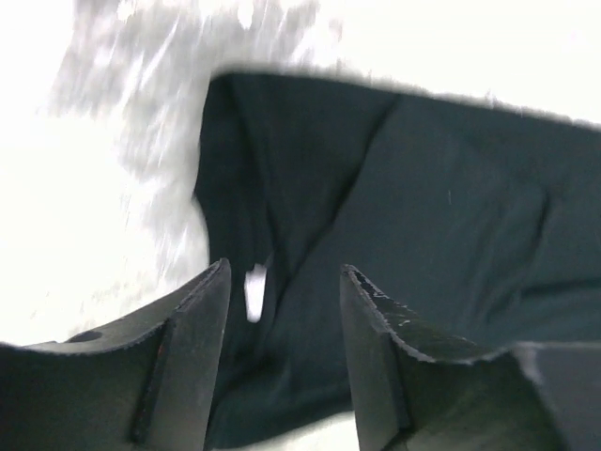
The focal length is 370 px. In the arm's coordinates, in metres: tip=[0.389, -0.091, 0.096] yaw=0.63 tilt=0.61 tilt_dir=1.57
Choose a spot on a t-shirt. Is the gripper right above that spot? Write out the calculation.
T-shirt: pixel (423, 235)
Where the gripper would land: (240, 210)
Error right in the picture: about 0.136 m
Error up in the picture: about -0.037 m
Picture right, in the arm's axes = (cos(yaw), sin(yaw)) = (cos(0.63), sin(0.63)) = (0.808, 0.589)
Picture up, in the arm's axes = (-sin(yaw), cos(yaw)) = (-0.589, 0.808)
Move = error right * picture right + error up * picture up = 0.136 * (0.808, 0.589) + (-0.037) * (-0.589, 0.808) = (0.132, 0.050) m
Target = tip + move = (0.389, -0.091) + (0.132, 0.050) = (0.521, -0.041) m
Length of the move = sqrt(0.132^2 + 0.050^2) = 0.141 m
Lined up (within 0.02 m)? 0.141 >= 0.02, so no
